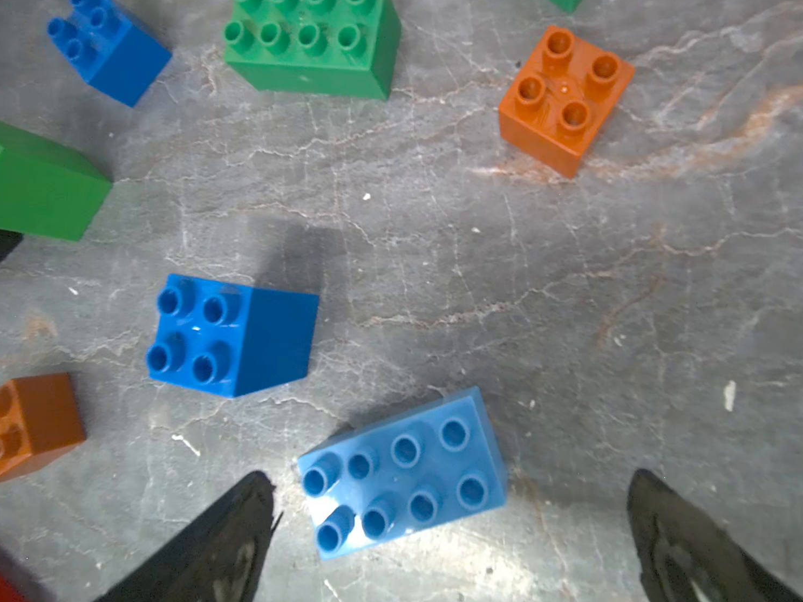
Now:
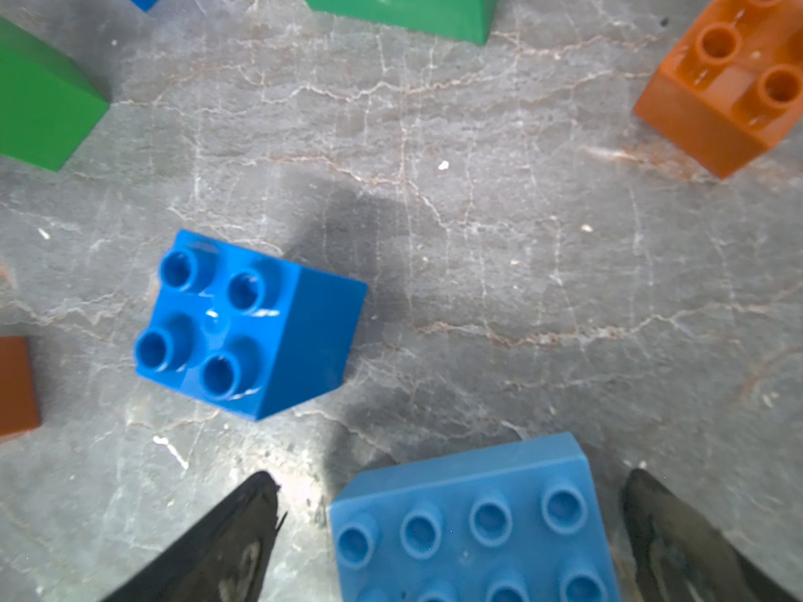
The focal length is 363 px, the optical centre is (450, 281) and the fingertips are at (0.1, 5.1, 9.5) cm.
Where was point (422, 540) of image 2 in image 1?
[362, 472]
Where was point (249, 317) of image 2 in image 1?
[219, 327]
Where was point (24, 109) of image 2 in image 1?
[50, 199]
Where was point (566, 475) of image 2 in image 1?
[457, 411]
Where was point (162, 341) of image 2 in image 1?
[163, 352]
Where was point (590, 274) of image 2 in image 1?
[481, 264]
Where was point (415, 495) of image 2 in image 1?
[355, 441]
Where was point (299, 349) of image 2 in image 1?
[262, 346]
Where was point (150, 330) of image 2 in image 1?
[155, 346]
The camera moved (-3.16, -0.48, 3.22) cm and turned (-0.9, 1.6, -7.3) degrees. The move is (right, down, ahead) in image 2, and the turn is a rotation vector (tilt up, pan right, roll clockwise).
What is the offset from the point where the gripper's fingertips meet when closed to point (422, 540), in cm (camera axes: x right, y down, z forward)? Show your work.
Same point in image 1: (362, 472)
Lens distortion: small
Without the rotation = (362, 472) rotated by (0.9, -1.6, 7.3) degrees = (329, 453)
Parallax in x = 329 − 422 = -93 px
Pixels from centre = 329 − 450 = -121 px
Depth = (focal length × move right − pixels from centre × move ahead) ÷ parallax = (363 × (-3.16) − (-121) × 3.22) ÷ (-93) = (-1147.08 − (-389.62)) ÷ (-93) = -757.46 ÷ (-93) = 8.1 cm
Right of the camera ≈ -0.6 cm
Down from the camera ≈ 5.5 cm
Offset = (right, down, depth) − fingertips = (-0.6, 5.5, 8.1) − (0.1, 5.1, 9.5) = (-0.7, 0.4, -1.4) cm
Between the fingers? yes
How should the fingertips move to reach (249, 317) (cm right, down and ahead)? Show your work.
Same point in image 1: (219, 327)
Lens distortion: small
Without the rotation = (219, 327) rotated by (0.9, -1.6, 7.3) degrees = (201, 291)
Parallax in x = 201 − 249 = -48 px
Pixels from centre = 201 − 450 = -249 px
Depth = (focal length × move right − pixels from centre × move ahead) ÷ parallax = (363 × (-3.16) − (-249) × 3.22) ÷ (-48) = (-1147.08 − (-801.78)) ÷ (-48) = -345.3 ÷ (-48) = 7.2 cm
Right of the camera = (x − centre x) × depth ÷ focal length = (249 − 450) × 7.2 ÷ 363 = -4.0 cm
Down from the camera = (y − centre y) × depth ÷ focal length = (317 − 281) × 7.2 ÷ 363 = 0.7 cm
Offset = (right, down, depth) − fingertips = (-4.0, 0.7, 7.2) − (0.1, 5.1, 9.5) = (-4.1, -4.4, -2.3) cm
Between the fingers? no
